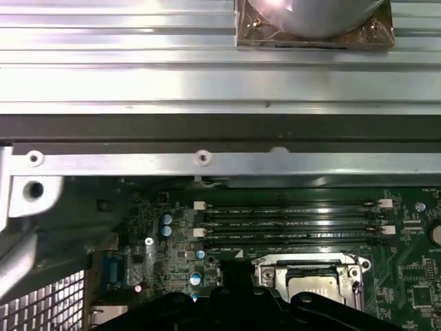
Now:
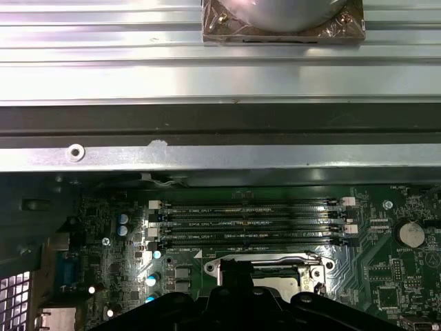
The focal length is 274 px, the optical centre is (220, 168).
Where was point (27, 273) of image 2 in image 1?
[82, 272]
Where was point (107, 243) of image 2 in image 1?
[150, 242]
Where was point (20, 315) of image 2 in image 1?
[77, 312]
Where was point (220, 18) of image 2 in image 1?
[254, 24]
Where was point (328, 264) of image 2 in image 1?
[364, 263]
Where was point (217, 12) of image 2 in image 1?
[251, 18]
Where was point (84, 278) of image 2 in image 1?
[128, 277]
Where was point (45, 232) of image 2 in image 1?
[105, 232]
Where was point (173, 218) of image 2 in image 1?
[215, 218]
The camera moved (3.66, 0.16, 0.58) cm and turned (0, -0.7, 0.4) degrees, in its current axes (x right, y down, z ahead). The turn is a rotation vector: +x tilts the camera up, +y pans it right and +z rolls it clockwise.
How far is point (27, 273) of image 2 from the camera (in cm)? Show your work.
Match in image 1: (82, 272)
Lens distortion: small
With the camera's turn undone = (82, 272) rotated by (0, 0.7, -0.4) degrees = (87, 272)
Shift in x = 87 − 27 = 60 px
Pixels from centre = 87 − 220 = -133 px
Depth = (focal length × move right − pixels from centre × move ahead) / shift = (274 × 3.66 − (-133) × 0.58) / 60 = (1002.84 − (-77.14)) / 60 = 1079.98 / 60 = 18.0 cm
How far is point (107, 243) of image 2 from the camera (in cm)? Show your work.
Match in image 1: (150, 242)
Lens distortion: small
With the camera's turn undone = (150, 242) rotated by (0, 0.7, -0.4) degrees = (154, 242)
Shift in x = 154 − 107 = 47 px
Pixels from centre = 154 − 220 = -66 px
Depth = (focal length × move right − pixels from centre × move ahead) / shift = (274 × 3.66 − (-66) × 0.58) / 47 = (1002.84 − (-38.28)) / 47 = 1041.12 / 47 = 22.2 cm
